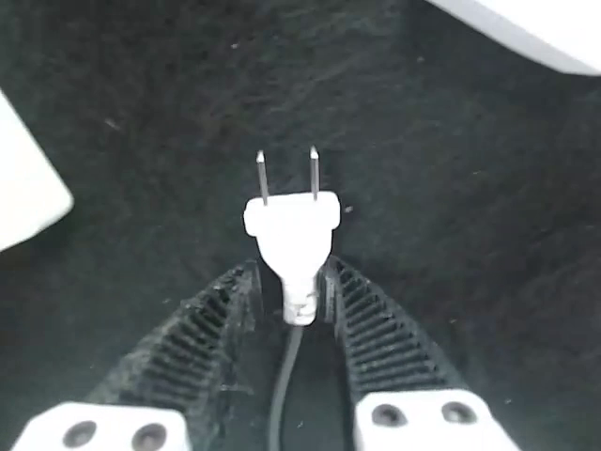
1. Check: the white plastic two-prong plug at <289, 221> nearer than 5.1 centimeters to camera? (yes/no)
No.
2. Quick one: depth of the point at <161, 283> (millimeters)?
122 millimeters or so.
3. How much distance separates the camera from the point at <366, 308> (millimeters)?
Looks like 102 millimeters.
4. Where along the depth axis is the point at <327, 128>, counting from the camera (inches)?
Around 4 inches.
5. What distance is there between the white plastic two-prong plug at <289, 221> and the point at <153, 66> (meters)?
It's about 0.05 meters.
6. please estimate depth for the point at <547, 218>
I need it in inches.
I'd say 5 inches.
